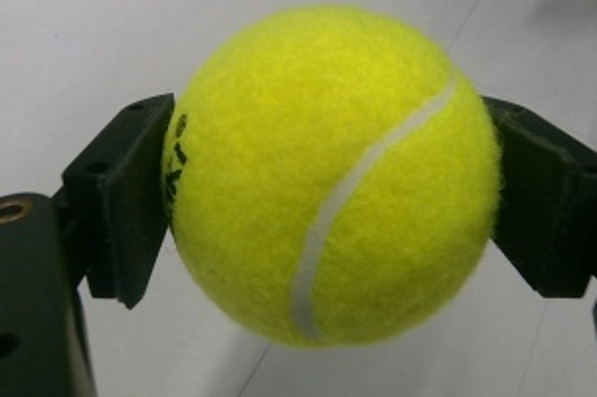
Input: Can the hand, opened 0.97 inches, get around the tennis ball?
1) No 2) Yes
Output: 1)
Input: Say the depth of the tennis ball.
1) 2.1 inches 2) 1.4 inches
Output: 1)
